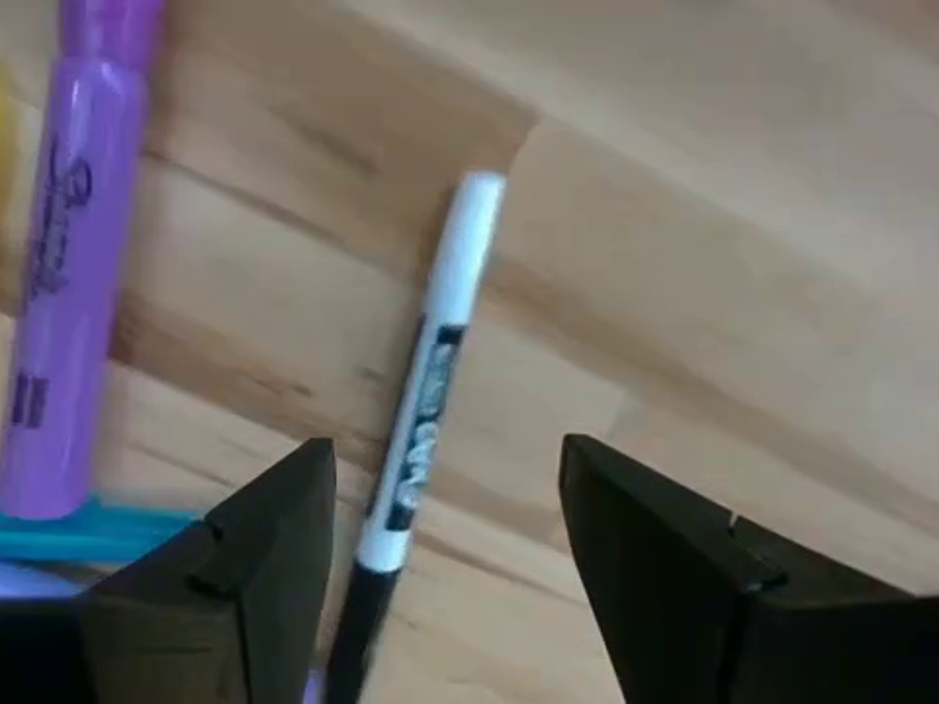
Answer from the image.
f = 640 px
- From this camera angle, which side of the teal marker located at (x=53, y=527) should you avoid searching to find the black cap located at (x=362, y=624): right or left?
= left
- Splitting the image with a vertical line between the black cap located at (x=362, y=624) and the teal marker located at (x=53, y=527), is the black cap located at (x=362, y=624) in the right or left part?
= right
